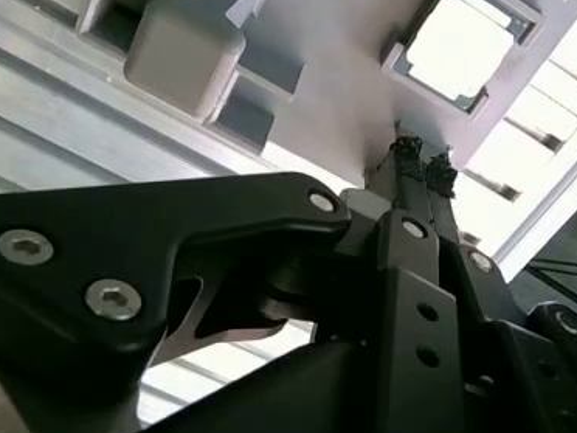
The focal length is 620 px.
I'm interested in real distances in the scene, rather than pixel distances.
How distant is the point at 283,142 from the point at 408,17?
9.8 centimetres

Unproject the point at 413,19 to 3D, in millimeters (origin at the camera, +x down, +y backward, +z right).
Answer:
(-100, -309, 64)

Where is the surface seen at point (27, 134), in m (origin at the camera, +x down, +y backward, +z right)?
(-0.048, -0.380, -0.152)

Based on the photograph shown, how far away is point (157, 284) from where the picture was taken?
8.0cm

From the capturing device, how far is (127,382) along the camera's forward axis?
0.244ft

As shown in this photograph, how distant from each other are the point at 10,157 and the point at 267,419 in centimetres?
36.2

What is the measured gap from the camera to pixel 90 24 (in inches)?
11.63

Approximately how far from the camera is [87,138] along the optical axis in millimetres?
377

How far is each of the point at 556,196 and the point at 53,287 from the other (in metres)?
0.344

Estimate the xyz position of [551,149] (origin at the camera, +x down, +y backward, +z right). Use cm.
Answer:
(-3.9, -34.6, 15.4)

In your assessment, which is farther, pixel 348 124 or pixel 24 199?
pixel 348 124

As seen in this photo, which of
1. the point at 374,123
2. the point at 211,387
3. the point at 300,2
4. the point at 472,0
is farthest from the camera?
the point at 211,387

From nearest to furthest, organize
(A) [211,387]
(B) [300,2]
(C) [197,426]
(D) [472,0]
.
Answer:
1. (C) [197,426]
2. (D) [472,0]
3. (B) [300,2]
4. (A) [211,387]

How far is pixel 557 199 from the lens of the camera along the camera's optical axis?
1.180ft

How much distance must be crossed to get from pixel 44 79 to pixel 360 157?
18.2cm

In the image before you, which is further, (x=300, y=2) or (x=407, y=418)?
(x=300, y=2)

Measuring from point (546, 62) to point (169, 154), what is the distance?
0.220 m

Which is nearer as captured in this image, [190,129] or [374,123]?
[374,123]

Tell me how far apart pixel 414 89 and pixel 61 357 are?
0.274 metres

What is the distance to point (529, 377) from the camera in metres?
0.084

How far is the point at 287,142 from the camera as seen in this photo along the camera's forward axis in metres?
0.356

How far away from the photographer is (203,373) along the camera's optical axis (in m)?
0.468

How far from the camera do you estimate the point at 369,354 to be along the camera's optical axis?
0.085 meters
